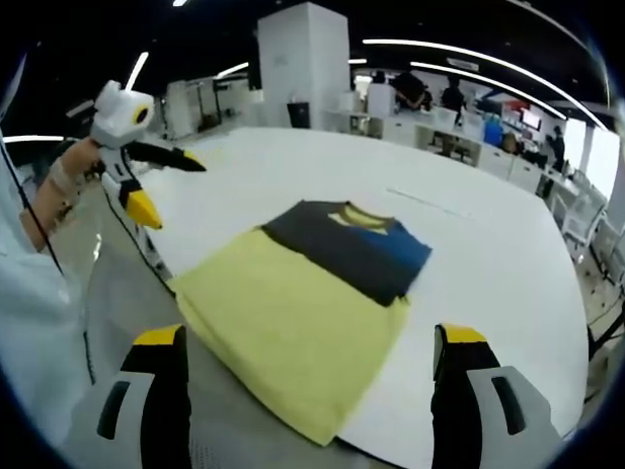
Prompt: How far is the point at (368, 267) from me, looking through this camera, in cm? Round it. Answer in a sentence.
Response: In camera coordinates, the point at (368, 267) has a depth of 36 cm.

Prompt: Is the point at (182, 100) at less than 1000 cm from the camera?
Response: yes

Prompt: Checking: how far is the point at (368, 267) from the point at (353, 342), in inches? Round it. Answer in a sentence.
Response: The actual distance between the point at (368, 267) and the point at (353, 342) is close to 6 in.

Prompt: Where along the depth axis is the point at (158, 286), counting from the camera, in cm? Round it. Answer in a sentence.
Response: The depth of the point at (158, 286) is 34 cm.

